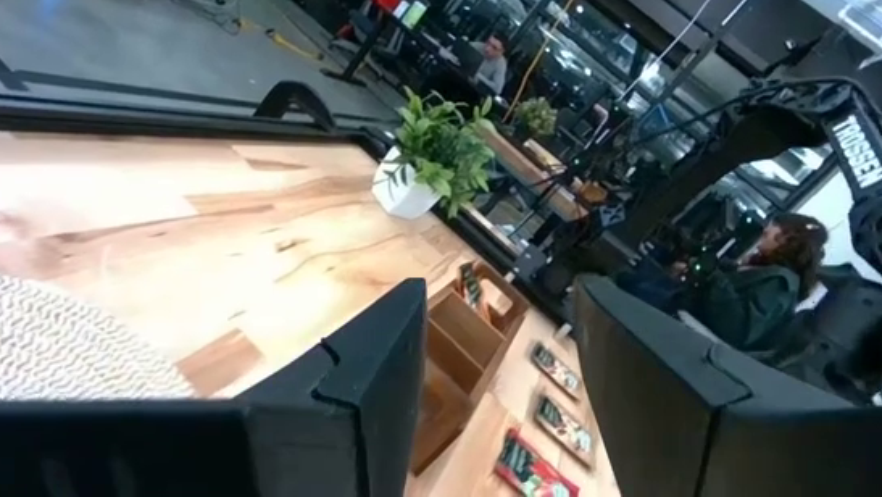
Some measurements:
Query: lateral/vertical alignment correction for the round grey-white woven disc
[inches] Tell me briefly.
Result: Needs 7.9 in left and 3.2 in down to point at the round grey-white woven disc.
Query: After a 3 in push forward along its pointing axis, is the end effector still shy of the round grey-white woven disc?
Result: Yes.
